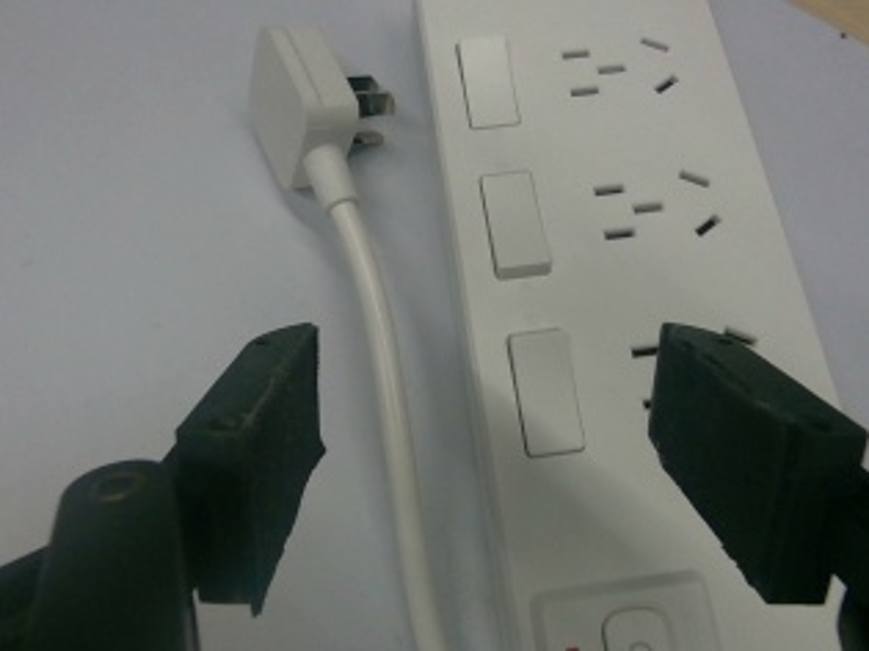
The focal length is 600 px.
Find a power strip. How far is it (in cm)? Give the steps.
Pixel: (616, 227)
Edges: (470, 351), (803, 306)
Span in the image = √((803 − 470)² + (351 − 306)²) = 336 px
True span ≈ 8.4 cm
Depth = focal length × true span ÷ span in the image = 600 × 8.4 ÷ 336 = 15.0 cm
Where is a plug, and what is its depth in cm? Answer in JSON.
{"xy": [310, 103], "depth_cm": 15.1}
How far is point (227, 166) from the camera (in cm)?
18.7
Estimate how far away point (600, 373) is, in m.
0.14
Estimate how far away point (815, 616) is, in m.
0.11
